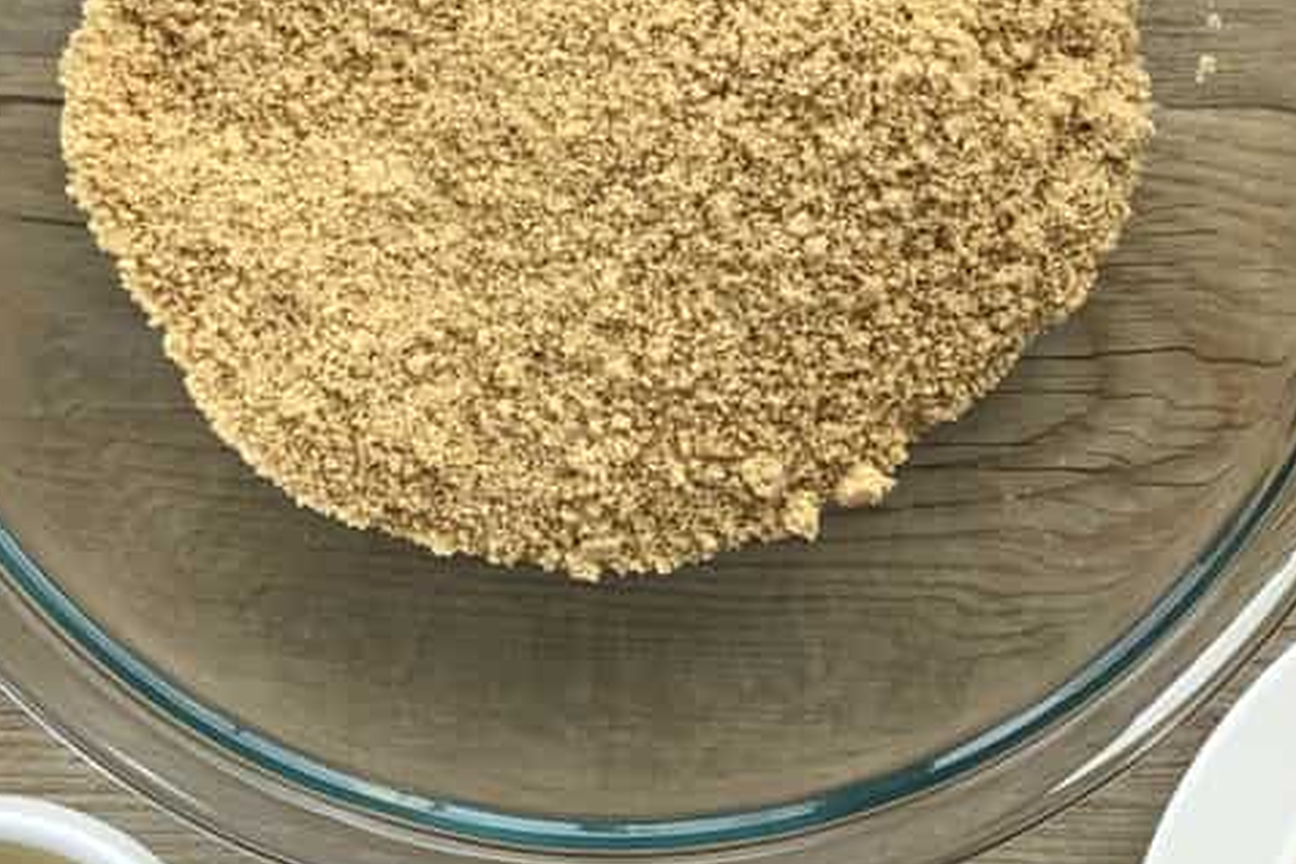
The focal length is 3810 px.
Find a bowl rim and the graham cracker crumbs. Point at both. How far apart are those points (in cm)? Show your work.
Bowl rim: at (441, 819), depth ≈ 57.8 cm
Graham cracker crumbs: at (599, 61), depth ≈ 54.3 cm
Offset across the image ≈ 11.8 cm
Depth offset = 57.8 − 54.3 = 3.5 cm
Straight-line distance = √(offset across the image² + depth offset²) = √(11.8² + 3.5²) = 12.3 cm
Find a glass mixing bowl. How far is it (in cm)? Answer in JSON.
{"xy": [998, 504], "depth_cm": 59.1}
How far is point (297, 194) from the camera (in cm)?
55.9
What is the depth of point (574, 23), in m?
0.545
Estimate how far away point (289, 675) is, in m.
0.590
